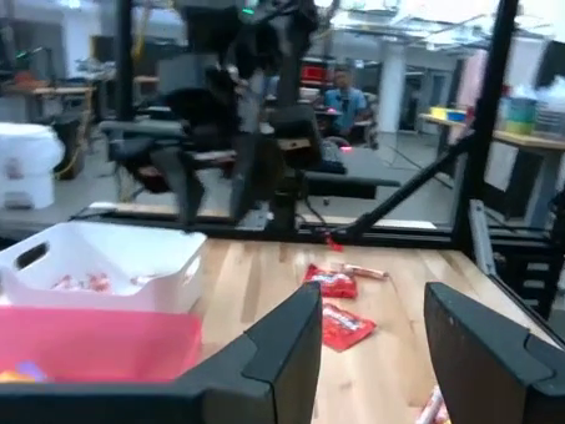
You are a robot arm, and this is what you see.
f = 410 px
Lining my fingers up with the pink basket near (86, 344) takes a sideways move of 25 centimetres left.
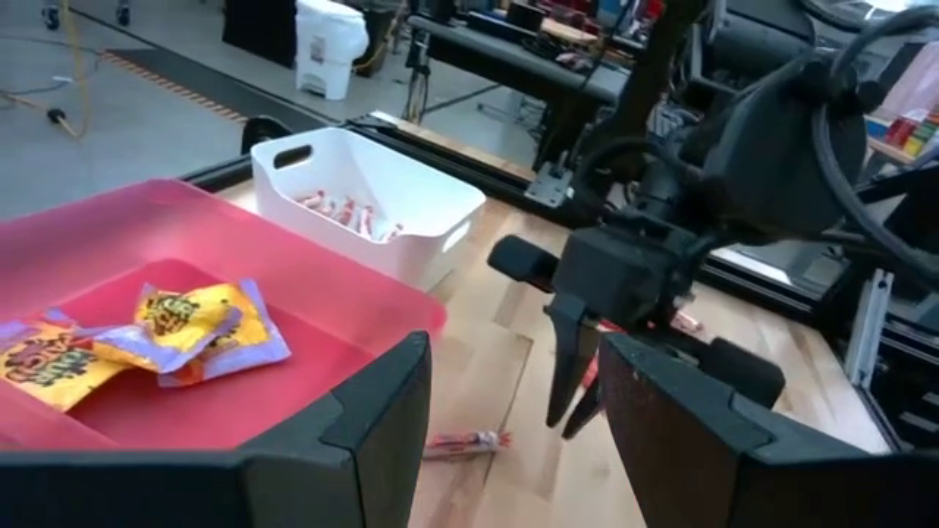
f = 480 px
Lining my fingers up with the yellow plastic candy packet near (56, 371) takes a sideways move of 24 centimetres left.
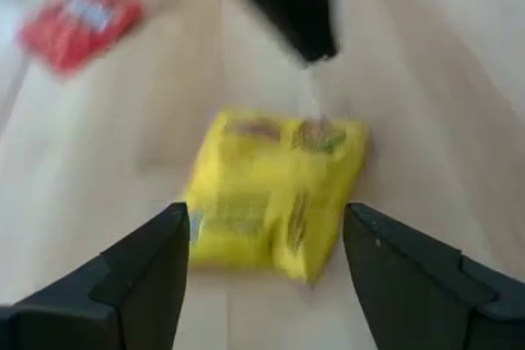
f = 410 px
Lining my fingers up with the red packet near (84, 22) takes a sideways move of 11 centimetres left.
